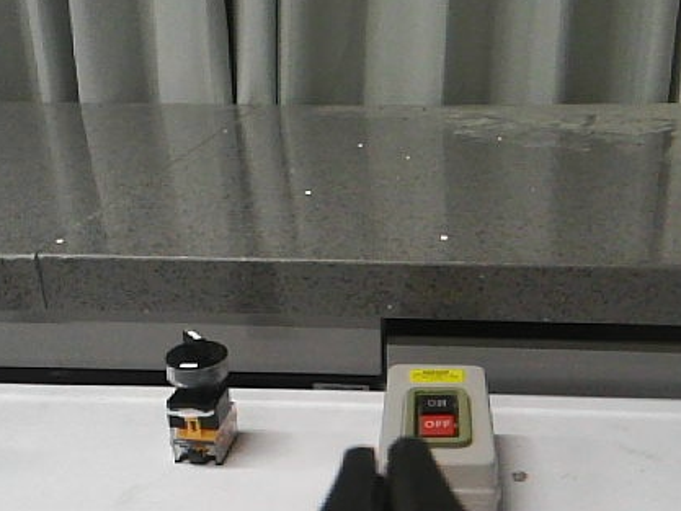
How far off is the black-capped switch at (200, 399) from whoever took this picture? Measure in cm. Digits only.
45.2
Depth check: which is nearer the camera, the spot at pixel (22, 53) or the spot at pixel (69, 439)?
spot at pixel (69, 439)
depth of the spot at pixel (139, 299)
Measure in cm. Digits only.
53.2
Tell which is farther away: the spot at pixel (430, 80) or the spot at pixel (123, 302).
spot at pixel (430, 80)
The spot at pixel (213, 41) and the spot at pixel (111, 325): which of them is farther from the lens?
spot at pixel (213, 41)
How far from the spot at pixel (111, 325) is the black-capped switch at (200, 399)? Measure in cm. Digits only.
12.6
Tell me the distance between the spot at pixel (139, 299) and the spot at pixel (123, 302). Measure in cm. Digits only.
1.2
